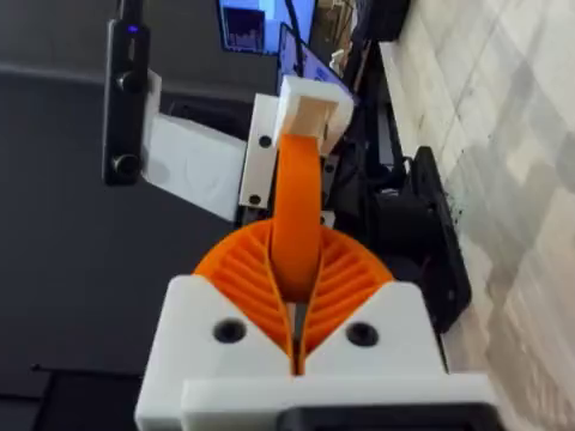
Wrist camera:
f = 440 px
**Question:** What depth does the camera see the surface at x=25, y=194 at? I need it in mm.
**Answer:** The camera is 2614mm from the surface at x=25, y=194.

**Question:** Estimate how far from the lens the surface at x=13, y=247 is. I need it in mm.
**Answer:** Approximately 2410mm.

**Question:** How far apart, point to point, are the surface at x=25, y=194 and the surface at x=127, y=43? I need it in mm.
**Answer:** Looks like 2729mm.

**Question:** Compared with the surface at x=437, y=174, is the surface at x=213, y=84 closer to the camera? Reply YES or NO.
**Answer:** NO

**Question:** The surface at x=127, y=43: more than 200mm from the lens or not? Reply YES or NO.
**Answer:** YES

